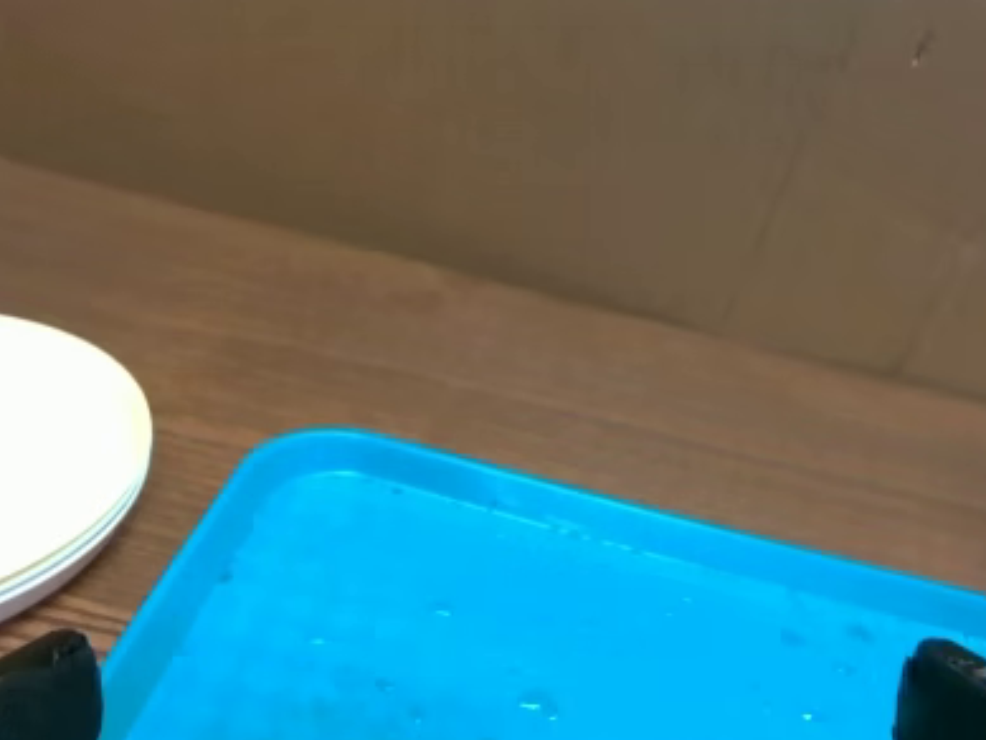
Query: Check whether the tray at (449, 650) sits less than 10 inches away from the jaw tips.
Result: yes
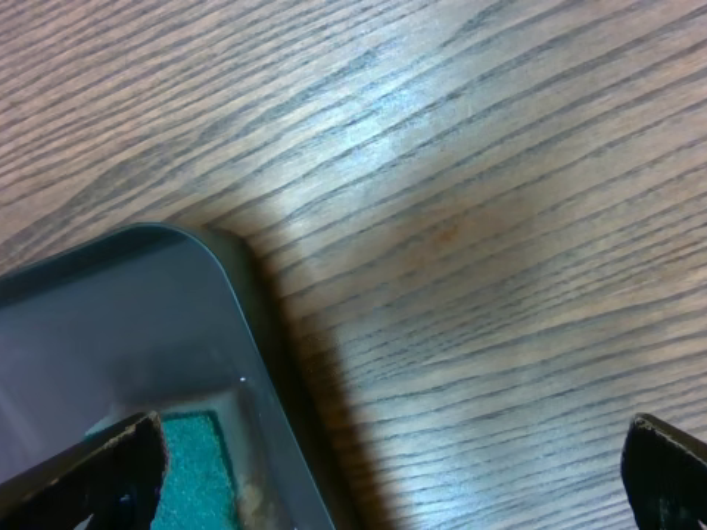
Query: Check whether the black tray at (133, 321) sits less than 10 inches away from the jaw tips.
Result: yes
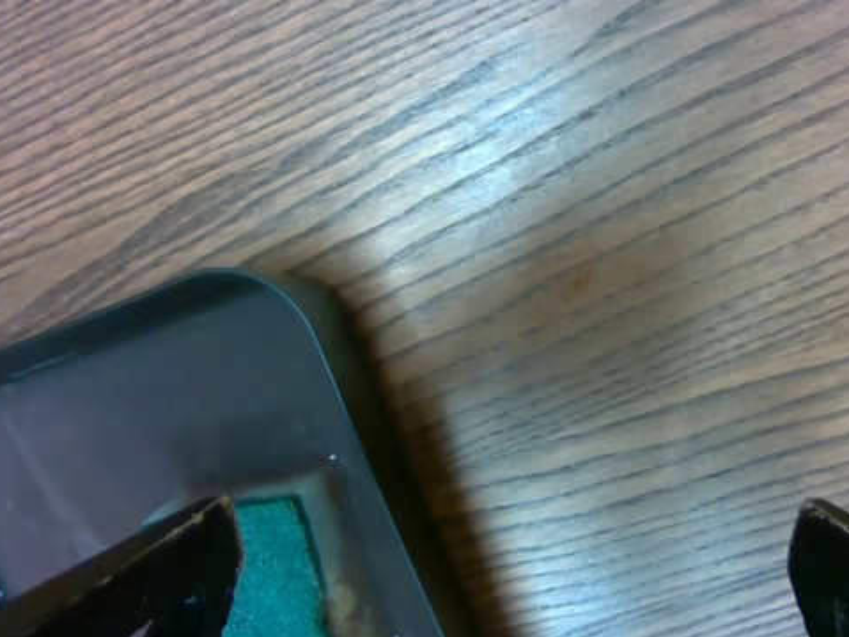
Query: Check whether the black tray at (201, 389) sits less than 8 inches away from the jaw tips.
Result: yes
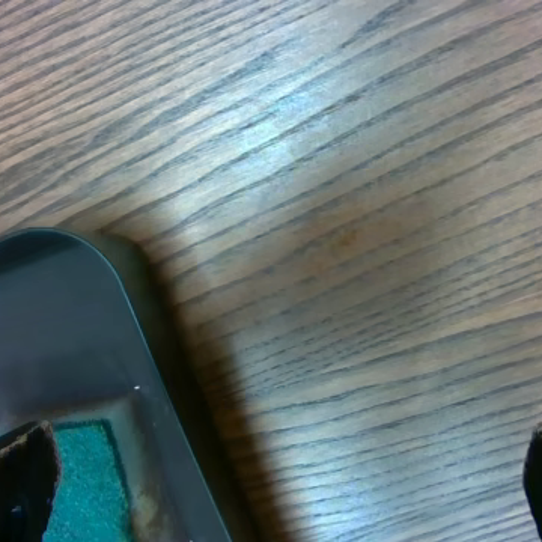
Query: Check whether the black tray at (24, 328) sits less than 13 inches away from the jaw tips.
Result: yes
